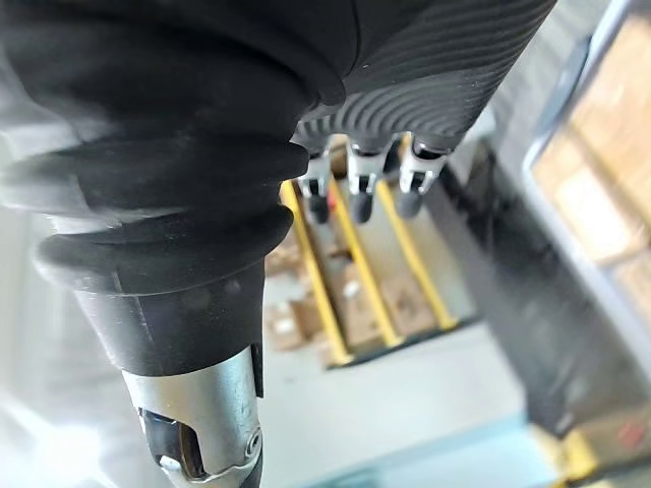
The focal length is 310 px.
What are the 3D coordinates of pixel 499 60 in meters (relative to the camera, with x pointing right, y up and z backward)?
(0.044, 0.047, -0.072)

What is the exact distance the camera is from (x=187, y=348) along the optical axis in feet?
0.223

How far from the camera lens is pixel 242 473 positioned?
0.090 meters

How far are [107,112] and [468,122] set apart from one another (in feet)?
0.317

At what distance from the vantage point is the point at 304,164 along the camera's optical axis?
65mm

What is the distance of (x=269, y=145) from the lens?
55 mm

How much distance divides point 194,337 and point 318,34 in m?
0.062

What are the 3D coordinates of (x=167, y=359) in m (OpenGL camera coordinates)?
(-0.033, -0.023, -0.068)

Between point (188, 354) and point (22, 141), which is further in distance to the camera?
point (188, 354)

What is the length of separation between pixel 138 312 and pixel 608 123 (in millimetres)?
475

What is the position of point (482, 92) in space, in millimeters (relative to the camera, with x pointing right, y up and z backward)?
(45, 45, -82)

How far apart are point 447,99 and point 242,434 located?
10.6cm

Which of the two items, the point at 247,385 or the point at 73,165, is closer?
the point at 73,165

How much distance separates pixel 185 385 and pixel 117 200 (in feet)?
0.154

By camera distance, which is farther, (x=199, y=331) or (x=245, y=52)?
(x=199, y=331)

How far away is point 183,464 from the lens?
8.0 centimetres

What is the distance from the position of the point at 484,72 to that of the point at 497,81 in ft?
0.047

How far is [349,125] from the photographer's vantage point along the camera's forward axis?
9.3 centimetres

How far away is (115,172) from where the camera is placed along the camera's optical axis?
0.044m

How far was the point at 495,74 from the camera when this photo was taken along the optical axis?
0.254 feet

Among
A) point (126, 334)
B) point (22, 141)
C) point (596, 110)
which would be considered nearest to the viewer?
point (22, 141)

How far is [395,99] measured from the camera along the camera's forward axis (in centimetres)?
7.7

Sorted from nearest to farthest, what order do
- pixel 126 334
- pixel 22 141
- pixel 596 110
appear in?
pixel 22 141 → pixel 126 334 → pixel 596 110
